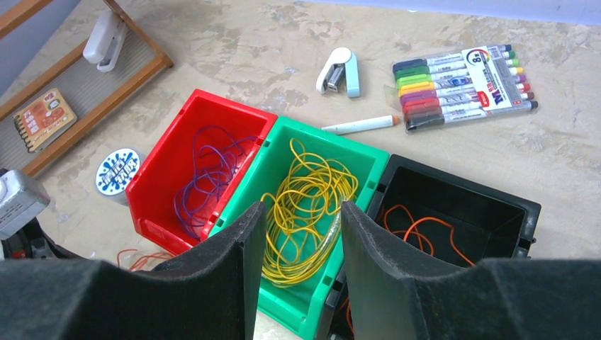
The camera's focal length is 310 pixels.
Prompt: depth from camera for the pen seen at (389, 120)
Answer in millimetres.
Response: roughly 366 millimeters

Prompt: Report the depth value at the marker pack seen at (464, 85). Answer in millimetres.
Response: roughly 360 millimeters

Prompt: how long the marker pack seen at (464, 85) in real life
Answer in millimetres.
Response: roughly 157 millimeters

Prompt: How far would I have to move to get from the pen seen at (389, 120) to the spiral notebook seen at (47, 117) in a straight line? Answer in millimetres.
Response: roughly 524 millimeters

Prompt: Calculate the distance from the marker pack seen at (464, 85) to the black bin seen at (493, 217). Answer in millimetres.
Response: roughly 171 millimeters

